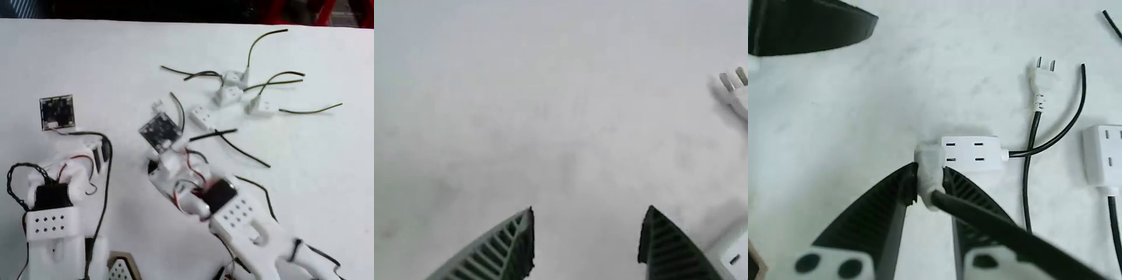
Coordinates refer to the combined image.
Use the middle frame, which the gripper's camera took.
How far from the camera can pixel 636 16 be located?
0.23 meters

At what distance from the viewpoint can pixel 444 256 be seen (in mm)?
187

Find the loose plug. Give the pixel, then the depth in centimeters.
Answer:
(739, 89), 22.0 centimeters

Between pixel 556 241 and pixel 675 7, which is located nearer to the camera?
pixel 556 241

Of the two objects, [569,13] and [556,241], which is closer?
[556,241]

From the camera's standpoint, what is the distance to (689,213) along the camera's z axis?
0.20 m

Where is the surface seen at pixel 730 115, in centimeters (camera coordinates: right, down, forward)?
(9.7, -1.4, 22.0)

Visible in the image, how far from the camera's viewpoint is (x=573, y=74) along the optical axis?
0.718 ft

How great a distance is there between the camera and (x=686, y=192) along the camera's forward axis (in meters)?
0.21

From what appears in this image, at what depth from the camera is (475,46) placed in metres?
0.22

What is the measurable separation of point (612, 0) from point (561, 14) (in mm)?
33

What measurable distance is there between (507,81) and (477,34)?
3.5cm

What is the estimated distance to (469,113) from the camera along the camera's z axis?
208 mm

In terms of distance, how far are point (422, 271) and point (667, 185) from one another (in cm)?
13.6

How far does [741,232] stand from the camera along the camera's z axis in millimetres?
192

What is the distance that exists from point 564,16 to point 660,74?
0.07 metres

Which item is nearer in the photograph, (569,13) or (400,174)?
(400,174)

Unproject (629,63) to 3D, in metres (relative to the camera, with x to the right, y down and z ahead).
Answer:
(0.041, -0.045, 0.223)
